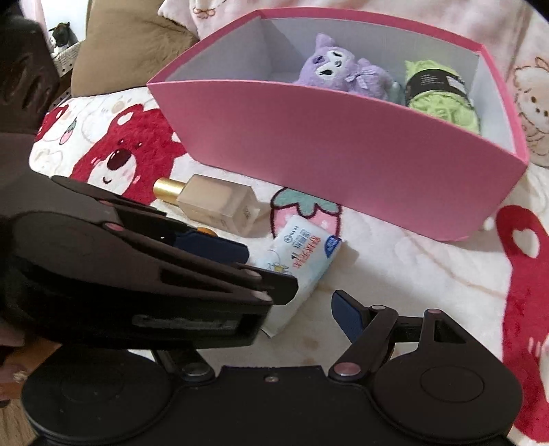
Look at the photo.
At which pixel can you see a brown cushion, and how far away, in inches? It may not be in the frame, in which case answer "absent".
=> <130, 44>, 13.7 inches
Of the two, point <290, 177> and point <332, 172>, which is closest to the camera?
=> The nearer one is point <332, 172>.
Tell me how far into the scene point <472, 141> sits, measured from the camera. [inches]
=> 3.6 inches, roughly.
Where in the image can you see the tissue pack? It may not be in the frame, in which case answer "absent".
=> <305, 254>
